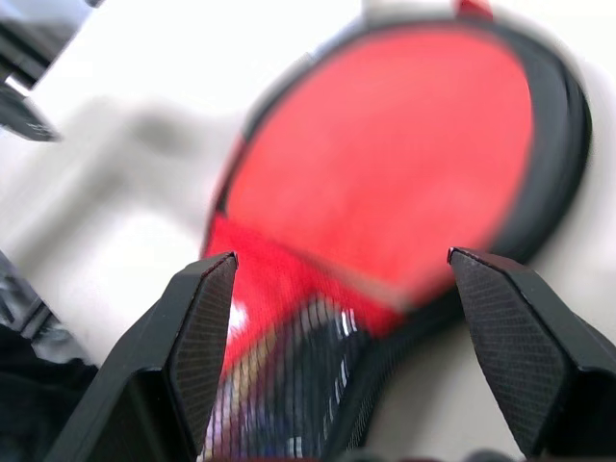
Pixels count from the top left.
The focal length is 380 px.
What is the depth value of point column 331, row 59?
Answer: 244 mm.
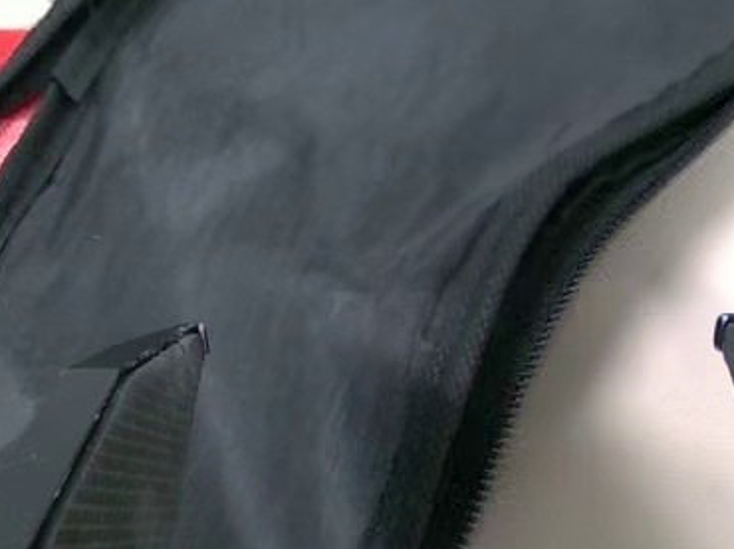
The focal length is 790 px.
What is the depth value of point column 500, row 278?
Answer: 127 mm.
